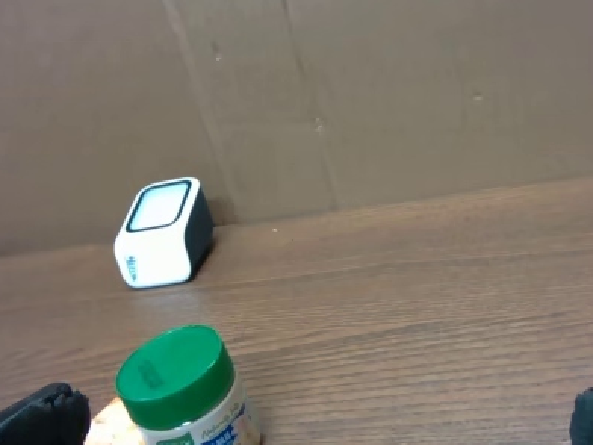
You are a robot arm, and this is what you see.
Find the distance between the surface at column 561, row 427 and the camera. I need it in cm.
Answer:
~27.3 cm
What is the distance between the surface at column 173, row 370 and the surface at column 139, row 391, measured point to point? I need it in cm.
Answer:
~2.1 cm
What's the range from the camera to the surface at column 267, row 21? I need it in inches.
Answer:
~22.6 in
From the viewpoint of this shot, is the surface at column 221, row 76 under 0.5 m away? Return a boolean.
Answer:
false
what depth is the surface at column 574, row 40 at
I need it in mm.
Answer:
~495 mm
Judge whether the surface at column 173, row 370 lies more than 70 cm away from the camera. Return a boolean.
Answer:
false
